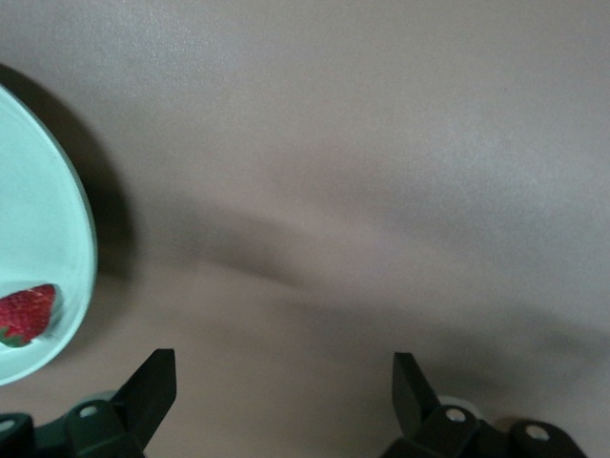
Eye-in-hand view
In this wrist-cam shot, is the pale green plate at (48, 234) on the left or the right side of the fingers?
The pale green plate? left.
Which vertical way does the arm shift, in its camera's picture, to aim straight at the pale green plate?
It has to go up to point at the pale green plate.
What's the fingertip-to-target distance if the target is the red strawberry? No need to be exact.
It measures 0.16 m.
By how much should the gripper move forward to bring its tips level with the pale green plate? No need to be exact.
About 0.05 m.
